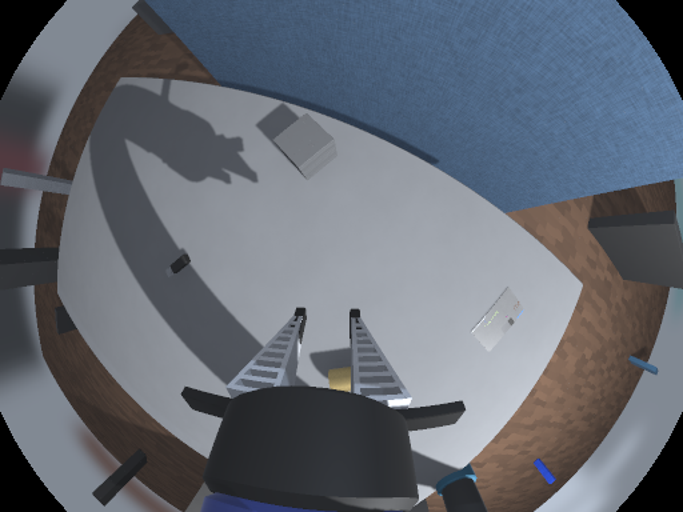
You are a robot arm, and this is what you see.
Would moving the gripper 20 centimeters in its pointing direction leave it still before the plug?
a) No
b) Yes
a
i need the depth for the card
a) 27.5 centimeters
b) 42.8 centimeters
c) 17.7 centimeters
a
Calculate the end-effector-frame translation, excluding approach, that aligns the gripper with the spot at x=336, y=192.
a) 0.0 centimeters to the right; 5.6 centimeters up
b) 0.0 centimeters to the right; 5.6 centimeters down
a
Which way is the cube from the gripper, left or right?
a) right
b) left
b
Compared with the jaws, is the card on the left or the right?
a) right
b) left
a
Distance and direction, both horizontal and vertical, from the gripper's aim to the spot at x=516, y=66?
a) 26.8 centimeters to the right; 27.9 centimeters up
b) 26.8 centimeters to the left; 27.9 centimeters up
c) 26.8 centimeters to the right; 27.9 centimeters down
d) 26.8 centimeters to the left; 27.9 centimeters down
a
